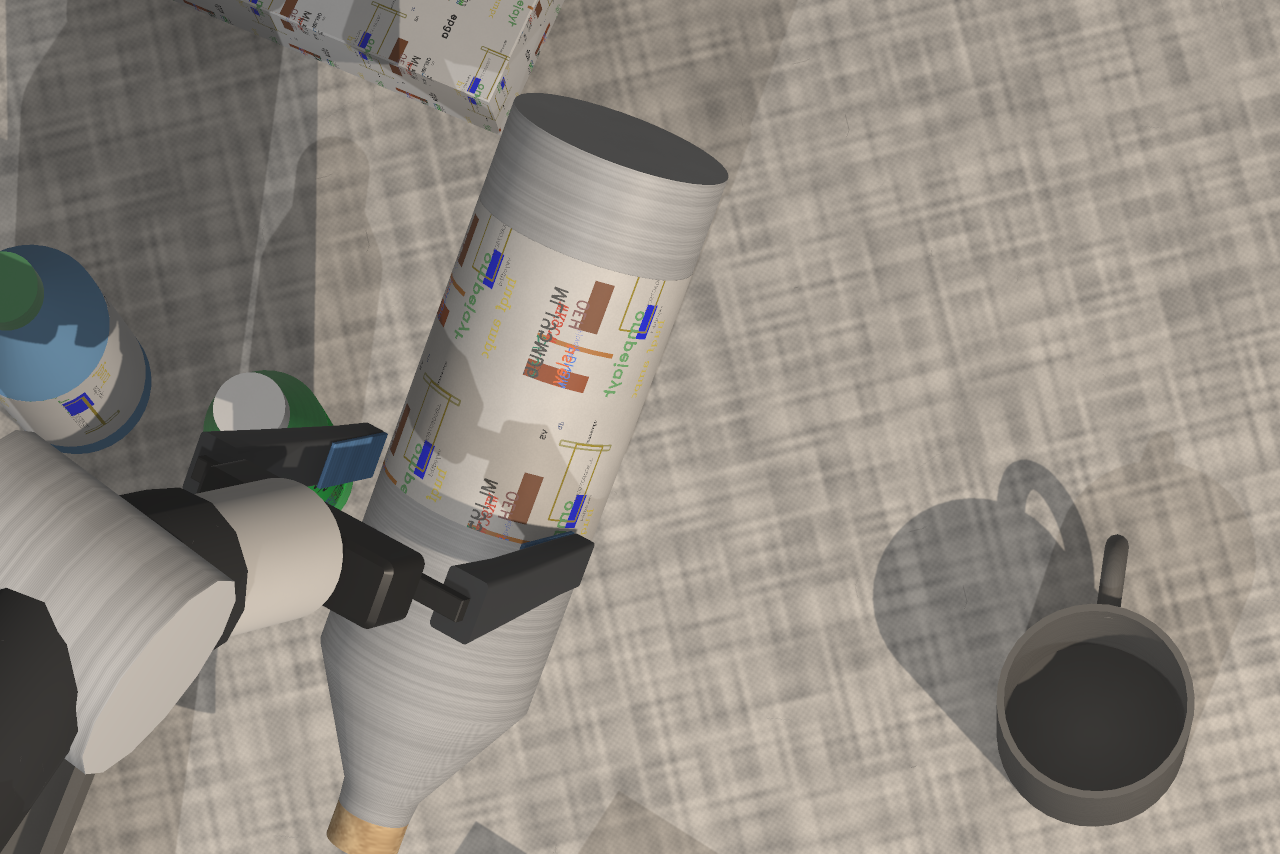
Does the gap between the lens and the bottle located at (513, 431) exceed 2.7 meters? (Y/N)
N.
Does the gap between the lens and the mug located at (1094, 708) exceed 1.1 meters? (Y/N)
Y.
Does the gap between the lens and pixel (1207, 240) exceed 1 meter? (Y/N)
Y.
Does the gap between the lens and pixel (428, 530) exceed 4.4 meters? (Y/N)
N.
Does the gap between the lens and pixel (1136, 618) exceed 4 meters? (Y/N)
N.
